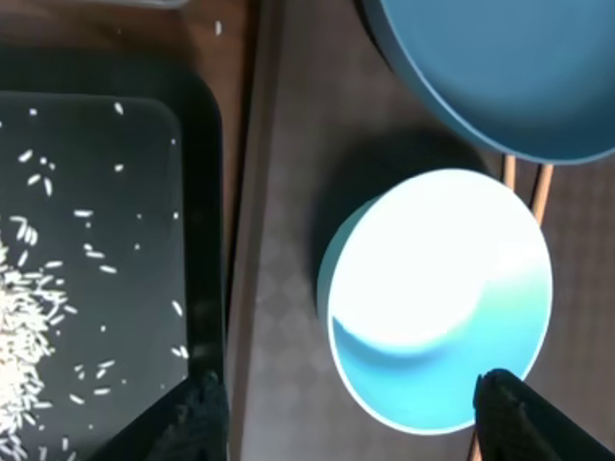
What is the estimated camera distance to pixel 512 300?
0.267 m

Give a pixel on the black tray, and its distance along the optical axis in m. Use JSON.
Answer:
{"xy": [149, 130], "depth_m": 0.231}

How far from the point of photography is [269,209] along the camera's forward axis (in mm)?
251

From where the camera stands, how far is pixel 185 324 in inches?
9.55

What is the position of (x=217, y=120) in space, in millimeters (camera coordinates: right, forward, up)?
(-34, 202, 42)

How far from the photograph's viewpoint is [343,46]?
0.257 metres

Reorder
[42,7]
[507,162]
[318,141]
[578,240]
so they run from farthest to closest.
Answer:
[578,240] → [507,162] → [318,141] → [42,7]

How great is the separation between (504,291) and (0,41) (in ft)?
0.834

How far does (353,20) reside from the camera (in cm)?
25.7

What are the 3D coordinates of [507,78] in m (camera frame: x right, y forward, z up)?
(0.113, 0.285, 0.086)

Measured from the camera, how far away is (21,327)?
21.9cm

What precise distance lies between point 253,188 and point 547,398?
22.6cm

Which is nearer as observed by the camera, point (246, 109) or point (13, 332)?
point (13, 332)

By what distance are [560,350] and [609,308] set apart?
48mm

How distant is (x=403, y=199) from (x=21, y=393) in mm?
182

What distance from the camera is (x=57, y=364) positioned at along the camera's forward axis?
226 millimetres

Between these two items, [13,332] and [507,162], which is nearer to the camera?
[13,332]

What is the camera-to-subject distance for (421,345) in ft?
0.921

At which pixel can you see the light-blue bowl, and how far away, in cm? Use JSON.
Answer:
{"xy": [441, 300], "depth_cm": 28.4}
